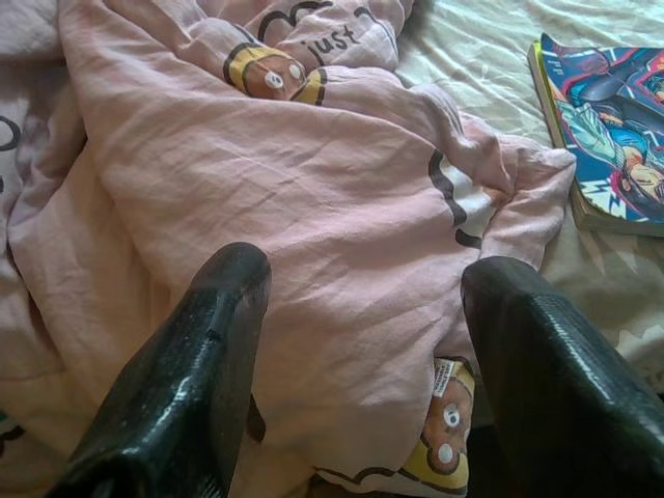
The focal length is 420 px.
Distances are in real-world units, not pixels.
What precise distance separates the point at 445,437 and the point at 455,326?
0.060m

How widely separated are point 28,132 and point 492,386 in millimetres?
317

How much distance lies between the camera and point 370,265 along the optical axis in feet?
0.732

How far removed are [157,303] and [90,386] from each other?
0.067 metres

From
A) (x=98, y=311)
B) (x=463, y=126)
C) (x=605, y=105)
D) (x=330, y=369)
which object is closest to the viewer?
(x=330, y=369)

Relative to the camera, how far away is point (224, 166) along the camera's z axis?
0.745 feet

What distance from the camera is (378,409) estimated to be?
0.677 ft

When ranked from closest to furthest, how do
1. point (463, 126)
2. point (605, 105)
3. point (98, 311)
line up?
point (98, 311)
point (463, 126)
point (605, 105)

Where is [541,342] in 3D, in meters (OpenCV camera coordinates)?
(0.033, 0.015, 0.066)

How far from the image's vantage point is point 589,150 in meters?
0.321

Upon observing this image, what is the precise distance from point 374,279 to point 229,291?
15.1cm

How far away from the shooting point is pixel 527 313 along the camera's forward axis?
7.1cm

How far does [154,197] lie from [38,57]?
0.509 feet

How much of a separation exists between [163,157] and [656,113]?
39.2 cm

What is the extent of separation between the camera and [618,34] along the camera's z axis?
0.423 m

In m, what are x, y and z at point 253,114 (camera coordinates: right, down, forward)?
(-0.045, -0.077, 0.239)

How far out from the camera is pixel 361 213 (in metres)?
0.232

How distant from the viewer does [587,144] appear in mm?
325

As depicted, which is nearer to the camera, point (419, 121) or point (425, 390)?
point (425, 390)

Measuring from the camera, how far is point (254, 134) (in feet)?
0.772

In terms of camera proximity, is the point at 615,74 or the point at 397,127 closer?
the point at 397,127

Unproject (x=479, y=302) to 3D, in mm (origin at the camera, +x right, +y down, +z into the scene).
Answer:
(33, 12, 94)

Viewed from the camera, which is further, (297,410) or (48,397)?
(48,397)
